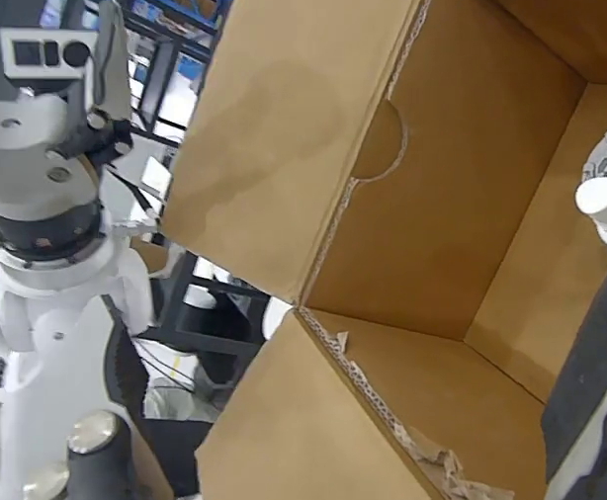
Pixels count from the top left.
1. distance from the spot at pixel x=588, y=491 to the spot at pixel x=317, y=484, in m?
About 0.176 m
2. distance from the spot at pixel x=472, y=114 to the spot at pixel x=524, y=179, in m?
About 0.072 m
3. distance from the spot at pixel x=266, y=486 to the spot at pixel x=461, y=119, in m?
About 0.243 m
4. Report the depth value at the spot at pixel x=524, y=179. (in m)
About 0.335 m
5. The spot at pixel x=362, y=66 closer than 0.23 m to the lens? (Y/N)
N
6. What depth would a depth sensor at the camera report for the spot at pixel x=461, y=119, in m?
About 0.301 m
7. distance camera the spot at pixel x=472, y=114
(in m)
About 0.303 m
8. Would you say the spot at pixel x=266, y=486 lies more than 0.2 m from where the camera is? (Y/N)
Y
